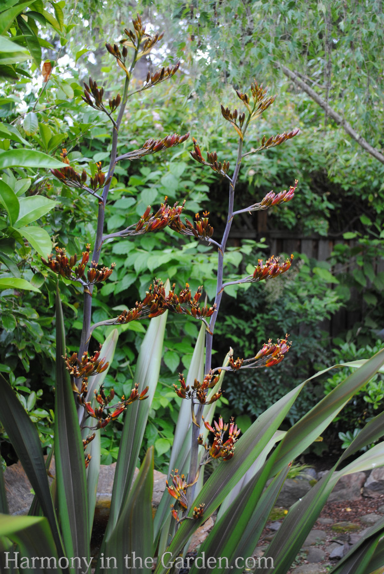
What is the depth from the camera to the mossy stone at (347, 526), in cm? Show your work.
Edges: (331, 527), (360, 527)
Actual size across the view ≈ 14.0 cm
Size in pixels = 360 - 331 = 29 px
Focal length ≈ 430 px
Distance = focal length · actual size / size in pixels = 430 · 14.0 / 29 = 207.6 cm
